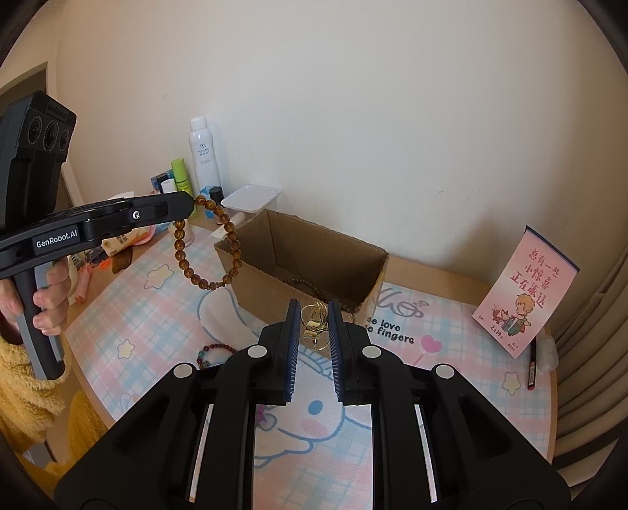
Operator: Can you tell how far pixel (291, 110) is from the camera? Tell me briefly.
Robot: Around 0.367 m.
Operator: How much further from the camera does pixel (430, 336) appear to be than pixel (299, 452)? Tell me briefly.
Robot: By about 0.104 m.
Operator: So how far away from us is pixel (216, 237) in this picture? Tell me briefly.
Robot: 0.472 m from the camera.
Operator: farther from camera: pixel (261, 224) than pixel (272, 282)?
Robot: Yes.
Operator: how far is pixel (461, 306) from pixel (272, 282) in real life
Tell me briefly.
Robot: Around 0.294 m, point to point.
